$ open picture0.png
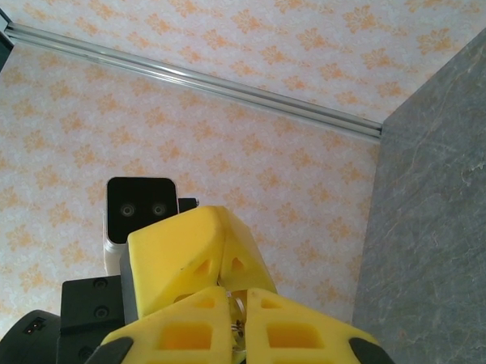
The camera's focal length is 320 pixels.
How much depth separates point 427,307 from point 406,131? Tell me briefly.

Looks like 19.7 cm.

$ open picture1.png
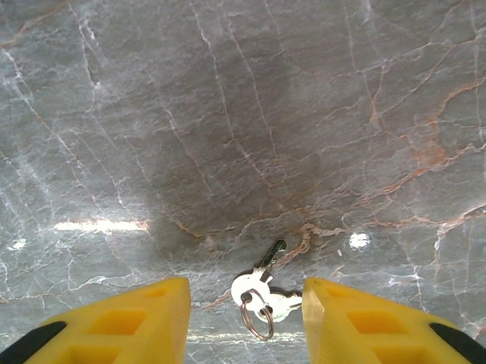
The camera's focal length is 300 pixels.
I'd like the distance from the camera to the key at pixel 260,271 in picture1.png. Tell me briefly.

Depth: 10.6 cm.

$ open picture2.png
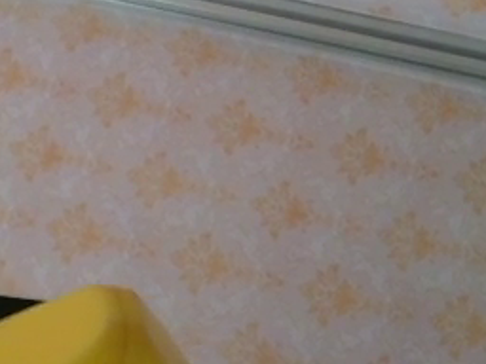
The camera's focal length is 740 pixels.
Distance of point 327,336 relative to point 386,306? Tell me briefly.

Approximately 6.2 cm.

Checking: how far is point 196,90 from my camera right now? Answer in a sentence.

Its depth is about 75.3 cm.

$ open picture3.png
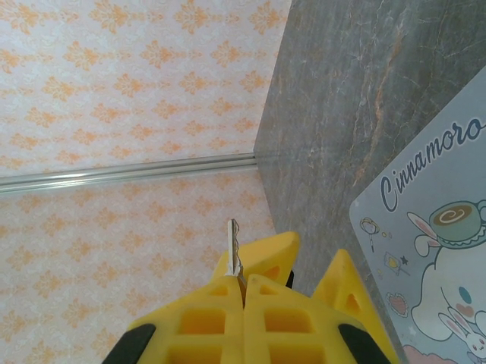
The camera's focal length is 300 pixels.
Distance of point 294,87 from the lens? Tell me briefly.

About 50.4 cm from the camera.

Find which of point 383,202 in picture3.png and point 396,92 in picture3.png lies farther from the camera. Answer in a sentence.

Point 396,92 in picture3.png, it's more distant.

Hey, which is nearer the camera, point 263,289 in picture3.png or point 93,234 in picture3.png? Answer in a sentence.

The nearer one is point 263,289 in picture3.png.

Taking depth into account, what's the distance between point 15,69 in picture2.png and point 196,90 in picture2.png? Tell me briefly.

Just about 18.5 cm.

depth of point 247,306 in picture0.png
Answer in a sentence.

The depth is 7.8 cm.

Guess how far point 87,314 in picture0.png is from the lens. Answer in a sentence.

I'd say 14.0 cm.

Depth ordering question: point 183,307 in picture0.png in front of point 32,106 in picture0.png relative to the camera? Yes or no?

yes

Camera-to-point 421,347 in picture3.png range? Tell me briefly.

Close to 18.2 cm.

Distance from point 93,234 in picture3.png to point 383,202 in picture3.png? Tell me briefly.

71.5 cm or so.

